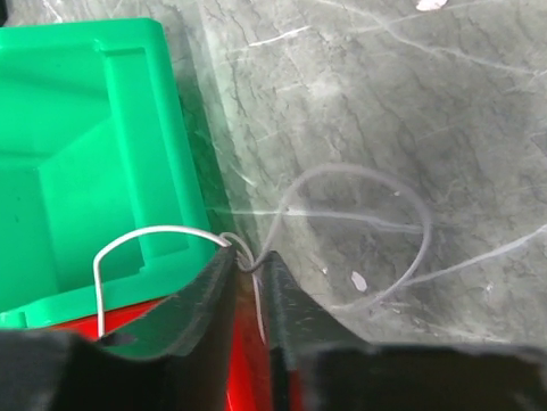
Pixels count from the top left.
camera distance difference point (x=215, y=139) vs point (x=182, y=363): 154 millimeters
